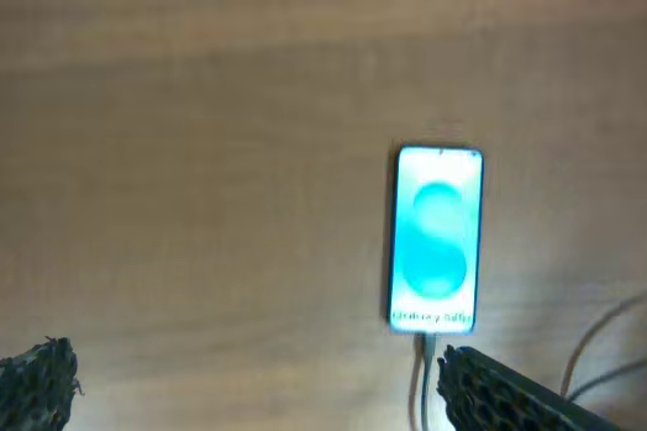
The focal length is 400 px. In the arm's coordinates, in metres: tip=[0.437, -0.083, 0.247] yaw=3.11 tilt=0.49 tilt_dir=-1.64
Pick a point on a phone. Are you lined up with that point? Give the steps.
Phone: at (437, 241)
Where the gripper would land: (257, 271)
Gap right in the image ≈ 0.156 m
Gap up in the image ≈ 0.026 m
Image right, in the arm's axes = (cos(yaw), sin(yaw)) = (cos(3.11), sin(3.11)) = (-1.000, 0.032)
Image up, in the arm's axes = (-sin(yaw), cos(yaw)) = (-0.032, -1.000)
Move = gap right × image right + gap up × image up = 0.156 × (-1.000, 0.032) + 0.026 × (-0.032, -1.000) = (-0.157, -0.021) m
New position = tip + move = (0.437, -0.083) + (-0.157, -0.021) = (0.280, -0.104) m
Length of the move = √((-0.157)² + (-0.021)²) = 0.158 m
Lined up (within 0.02 m)? 0.158 ≥ 0.02, so no
